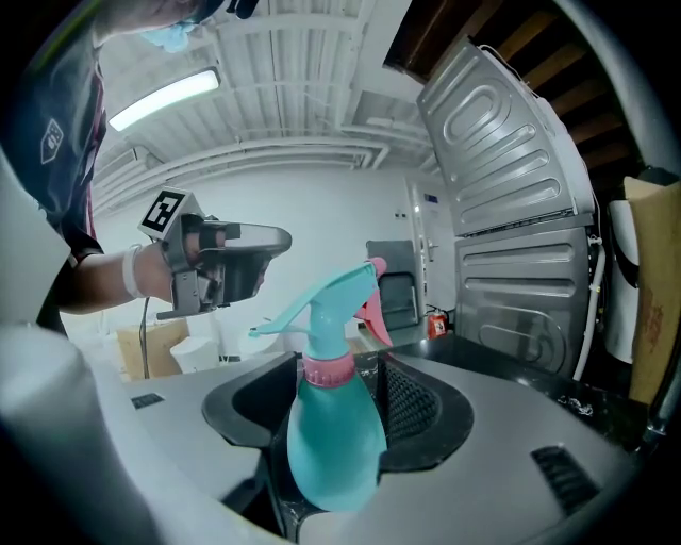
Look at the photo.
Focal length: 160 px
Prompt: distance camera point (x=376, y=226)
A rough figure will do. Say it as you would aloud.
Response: Seven feet

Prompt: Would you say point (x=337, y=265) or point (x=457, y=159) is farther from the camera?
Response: Point (x=337, y=265)

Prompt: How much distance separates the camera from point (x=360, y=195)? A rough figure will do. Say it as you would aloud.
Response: Seven feet

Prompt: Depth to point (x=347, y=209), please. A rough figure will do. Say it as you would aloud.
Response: Six feet

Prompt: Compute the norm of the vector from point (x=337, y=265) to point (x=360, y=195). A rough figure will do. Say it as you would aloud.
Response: Three feet

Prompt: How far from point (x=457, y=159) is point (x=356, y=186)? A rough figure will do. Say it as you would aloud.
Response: Five feet

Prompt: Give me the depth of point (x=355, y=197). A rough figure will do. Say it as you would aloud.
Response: Seven feet

